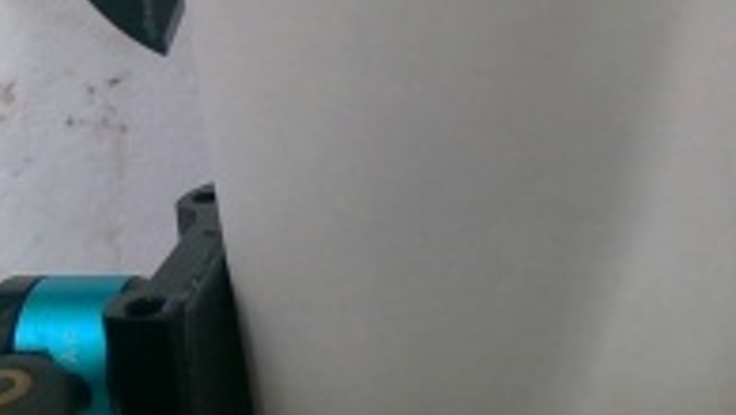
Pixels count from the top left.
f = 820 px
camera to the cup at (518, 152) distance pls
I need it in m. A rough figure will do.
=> 0.06
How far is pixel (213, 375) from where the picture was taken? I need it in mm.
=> 82
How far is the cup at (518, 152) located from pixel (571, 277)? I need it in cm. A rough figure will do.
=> 1
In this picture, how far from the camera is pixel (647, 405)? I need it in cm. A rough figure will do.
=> 7
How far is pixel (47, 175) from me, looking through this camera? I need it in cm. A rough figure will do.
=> 19
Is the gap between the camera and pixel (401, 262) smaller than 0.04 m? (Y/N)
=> N
